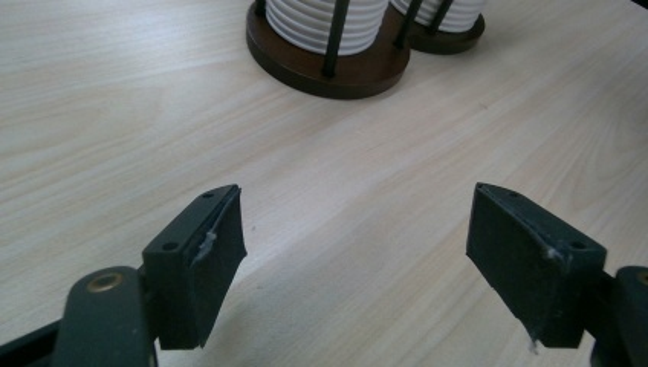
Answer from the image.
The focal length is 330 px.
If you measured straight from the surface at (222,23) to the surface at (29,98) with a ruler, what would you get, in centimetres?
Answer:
11.2 cm
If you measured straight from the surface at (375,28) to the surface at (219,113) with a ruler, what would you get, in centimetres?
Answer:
10.8 cm
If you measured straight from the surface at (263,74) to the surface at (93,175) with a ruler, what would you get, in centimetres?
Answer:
10.2 cm
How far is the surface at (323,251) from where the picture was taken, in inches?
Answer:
5.4 in
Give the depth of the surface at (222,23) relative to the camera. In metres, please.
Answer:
0.210 m
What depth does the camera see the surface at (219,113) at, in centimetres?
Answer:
16.7 cm
